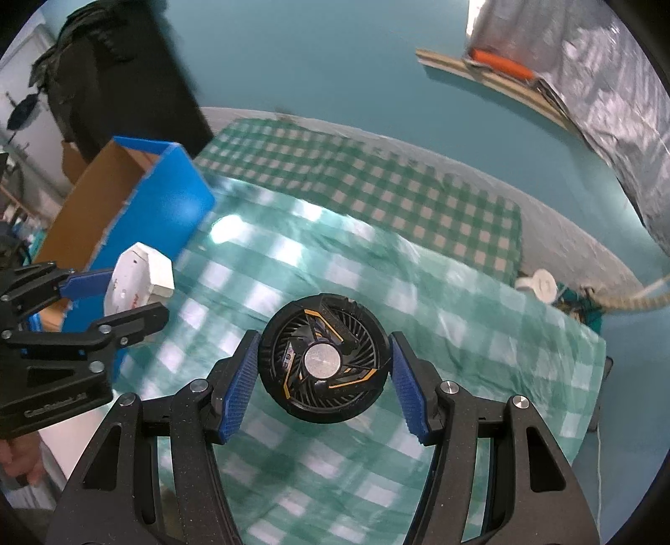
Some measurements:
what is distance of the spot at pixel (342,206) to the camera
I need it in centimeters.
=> It's about 68.4 centimetres away.
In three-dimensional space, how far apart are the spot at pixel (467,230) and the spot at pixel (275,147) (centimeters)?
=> About 68.3 centimetres.
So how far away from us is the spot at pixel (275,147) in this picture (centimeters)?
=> That's 83.2 centimetres.
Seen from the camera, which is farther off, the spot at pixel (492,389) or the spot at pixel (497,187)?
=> That would be the spot at pixel (497,187).
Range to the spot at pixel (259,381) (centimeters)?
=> About 22.6 centimetres.
